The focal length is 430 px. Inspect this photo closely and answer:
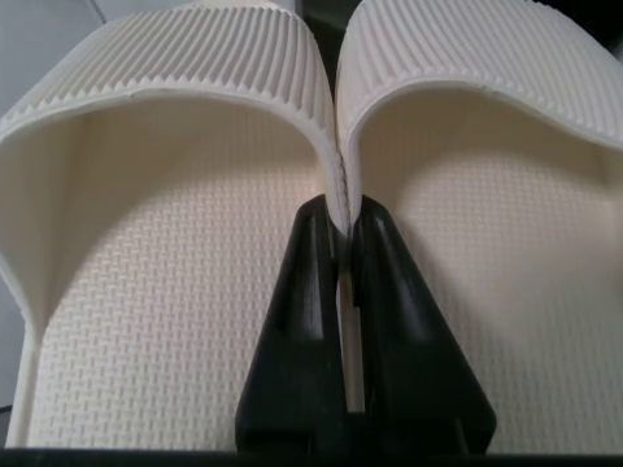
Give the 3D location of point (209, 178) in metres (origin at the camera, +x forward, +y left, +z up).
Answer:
(0.198, 0.048, 0.026)

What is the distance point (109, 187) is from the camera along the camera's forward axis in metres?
0.204

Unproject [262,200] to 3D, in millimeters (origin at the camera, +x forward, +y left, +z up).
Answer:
(204, 23, 16)

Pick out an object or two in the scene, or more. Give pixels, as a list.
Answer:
- white slippers (158, 260)

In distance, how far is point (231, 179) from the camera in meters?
0.200

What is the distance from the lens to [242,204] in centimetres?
20.0

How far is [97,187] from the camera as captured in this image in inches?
8.11

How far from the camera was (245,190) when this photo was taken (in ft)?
0.663

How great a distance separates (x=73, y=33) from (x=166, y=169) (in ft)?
2.620

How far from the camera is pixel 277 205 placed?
0.670 ft

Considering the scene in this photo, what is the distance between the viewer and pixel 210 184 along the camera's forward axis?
198mm

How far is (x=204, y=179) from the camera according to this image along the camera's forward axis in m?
0.198
